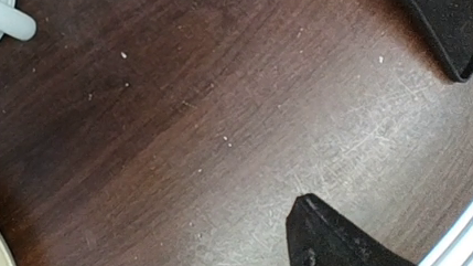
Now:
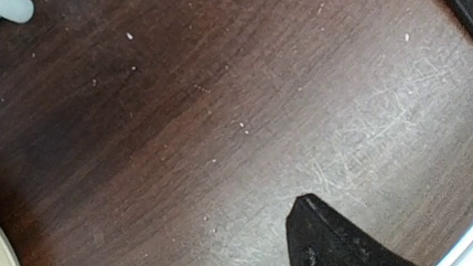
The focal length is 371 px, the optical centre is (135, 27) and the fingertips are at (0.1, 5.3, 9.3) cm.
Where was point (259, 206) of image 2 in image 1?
[241, 214]
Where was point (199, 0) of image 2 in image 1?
[188, 23]
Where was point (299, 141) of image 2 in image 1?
[278, 154]
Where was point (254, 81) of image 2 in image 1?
[237, 98]
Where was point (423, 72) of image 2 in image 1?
[396, 91]
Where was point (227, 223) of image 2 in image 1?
[211, 229]
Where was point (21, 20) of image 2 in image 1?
[24, 38]
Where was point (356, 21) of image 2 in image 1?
[333, 44]
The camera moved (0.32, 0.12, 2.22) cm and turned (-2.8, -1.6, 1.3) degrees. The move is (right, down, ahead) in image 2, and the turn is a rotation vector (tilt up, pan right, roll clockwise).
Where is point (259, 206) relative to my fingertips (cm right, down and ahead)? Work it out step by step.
In image 1: (241, 214)
Lens distortion: large, but it has little effect on this depth
With the camera's turn undone = (241, 214) rotated by (2.8, 1.6, -1.3) degrees = (254, 191)
Shift in y = 191 - 206 = -15 px
Pixels from centre = 191 - 27 = 164 px
Depth = (focal length * move down - pixels from centre * move ahead) / shift = (371 * 0.12 - 164 * 2.22) / (-15) = (44.52 - 364.08) / (-15) = -319.56 / (-15) = 21.3 cm
Right of the camera: about 8.1 cm
Down from the camera: about 11.6 cm
Offset = (right, down, depth) - fingertips = (8.1, 11.6, 21.3) - (0.1, 5.3, 9.3) = (8.0, 6.3, 12.0) cm
If I closed now, would that point be between the fingertips? no
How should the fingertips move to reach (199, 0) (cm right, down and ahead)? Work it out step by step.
In image 1: (188, 23)
Lens distortion: small
With the camera's turn undone = (188, 23) rotated by (2.8, 1.6, -1.3) degrees = (198, 3)
Shift in y = 3 - 0 = 3 px, too small to triangulate
Depth by eye: about 24.3 cm
Right of the camera = (x - centre x) * depth / focal length = (199 - 135) * 24.3 / 371 = 4.2 cm
Down from the camera = (y - centre y) * depth / focal length = (0 - 27) * 24.3 / 371 = -1.8 cm
Offset = (right, down, depth) - fingertips = (4.2, -1.8, 24.3) - (0.1, 5.3, 9.3) = (4.1, -7.1, 15.0) cm
If I closed now, would that point be between the fingertips? no
